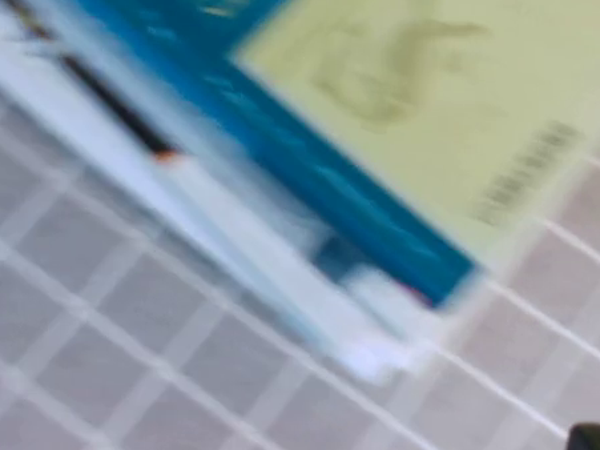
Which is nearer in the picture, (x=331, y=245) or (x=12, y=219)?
(x=331, y=245)

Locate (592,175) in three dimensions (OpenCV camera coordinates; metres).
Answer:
(0.139, -0.024, 0.387)

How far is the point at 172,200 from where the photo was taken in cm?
31.9

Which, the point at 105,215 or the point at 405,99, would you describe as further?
the point at 105,215

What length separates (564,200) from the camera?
383 millimetres

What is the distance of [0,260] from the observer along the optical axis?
1.164ft

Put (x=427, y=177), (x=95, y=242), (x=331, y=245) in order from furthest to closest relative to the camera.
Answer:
(x=95, y=242), (x=331, y=245), (x=427, y=177)

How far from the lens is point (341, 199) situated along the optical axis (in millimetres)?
257

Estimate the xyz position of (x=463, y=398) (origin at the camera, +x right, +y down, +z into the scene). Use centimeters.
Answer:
(7.3, 7.8, 35.6)

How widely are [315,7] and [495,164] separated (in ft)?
0.261

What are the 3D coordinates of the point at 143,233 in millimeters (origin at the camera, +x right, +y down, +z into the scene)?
(-71, 4, 362)

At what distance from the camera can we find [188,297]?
0.357 m

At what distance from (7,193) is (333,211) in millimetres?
178

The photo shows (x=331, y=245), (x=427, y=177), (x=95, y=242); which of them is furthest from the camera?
(x=95, y=242)

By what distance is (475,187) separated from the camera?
258mm

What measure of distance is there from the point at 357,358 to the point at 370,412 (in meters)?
0.045

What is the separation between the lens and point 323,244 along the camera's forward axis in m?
0.291

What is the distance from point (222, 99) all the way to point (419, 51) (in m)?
0.067

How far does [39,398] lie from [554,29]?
251 mm

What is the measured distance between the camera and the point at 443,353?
1.181ft

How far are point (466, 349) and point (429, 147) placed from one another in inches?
5.26

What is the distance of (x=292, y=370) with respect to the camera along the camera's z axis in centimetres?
35.3
